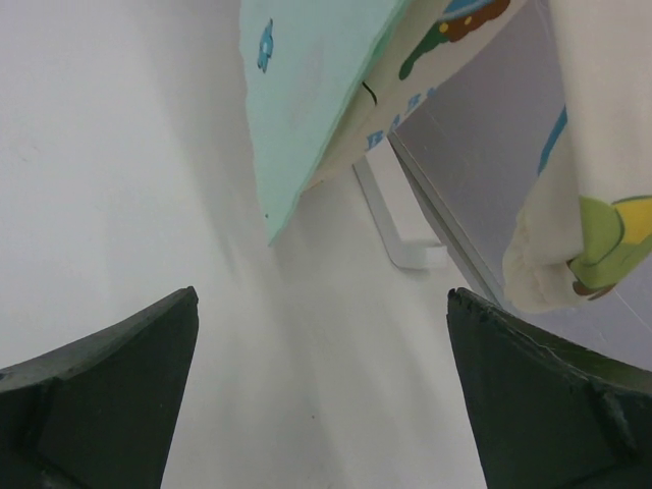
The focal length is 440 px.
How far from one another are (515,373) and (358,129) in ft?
0.467

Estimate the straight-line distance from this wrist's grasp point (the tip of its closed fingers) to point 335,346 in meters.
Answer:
0.115

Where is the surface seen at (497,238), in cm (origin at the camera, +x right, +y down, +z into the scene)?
(15.4, -0.5, 39.5)

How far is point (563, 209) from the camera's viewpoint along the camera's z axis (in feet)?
0.386

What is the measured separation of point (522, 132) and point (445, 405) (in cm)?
23.3

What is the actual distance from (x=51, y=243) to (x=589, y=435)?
25.4cm

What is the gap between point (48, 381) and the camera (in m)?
0.072

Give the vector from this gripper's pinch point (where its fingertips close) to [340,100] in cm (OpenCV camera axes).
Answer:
(0.7, -6.7, 0.1)

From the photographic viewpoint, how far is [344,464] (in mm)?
218

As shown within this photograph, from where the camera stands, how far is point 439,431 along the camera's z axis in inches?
9.67

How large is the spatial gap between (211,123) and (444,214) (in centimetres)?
22.7

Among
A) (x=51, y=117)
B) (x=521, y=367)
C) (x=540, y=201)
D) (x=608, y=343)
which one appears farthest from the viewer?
(x=608, y=343)

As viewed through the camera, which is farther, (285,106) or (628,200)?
(285,106)

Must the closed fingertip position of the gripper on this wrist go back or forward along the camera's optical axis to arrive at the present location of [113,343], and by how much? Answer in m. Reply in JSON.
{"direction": "back", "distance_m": 0.055}

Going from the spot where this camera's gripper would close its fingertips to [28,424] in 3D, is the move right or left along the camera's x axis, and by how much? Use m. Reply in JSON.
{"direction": "left", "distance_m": 0.043}

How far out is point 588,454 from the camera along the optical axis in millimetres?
70

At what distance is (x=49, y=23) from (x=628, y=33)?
40.0 centimetres

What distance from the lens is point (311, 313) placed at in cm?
26.4

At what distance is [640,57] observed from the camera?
9.3cm

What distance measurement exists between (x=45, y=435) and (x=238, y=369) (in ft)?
0.538

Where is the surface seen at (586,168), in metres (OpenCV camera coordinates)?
(0.061, -0.018, 0.103)

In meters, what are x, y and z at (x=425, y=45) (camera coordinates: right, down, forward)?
(0.041, -0.082, 0.182)

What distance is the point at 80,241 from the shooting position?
0.242 meters

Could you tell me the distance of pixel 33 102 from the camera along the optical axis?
291 mm

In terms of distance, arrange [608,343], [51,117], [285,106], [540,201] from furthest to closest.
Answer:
1. [608,343]
2. [51,117]
3. [285,106]
4. [540,201]

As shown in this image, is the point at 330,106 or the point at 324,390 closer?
the point at 330,106

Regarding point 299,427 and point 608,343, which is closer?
point 299,427
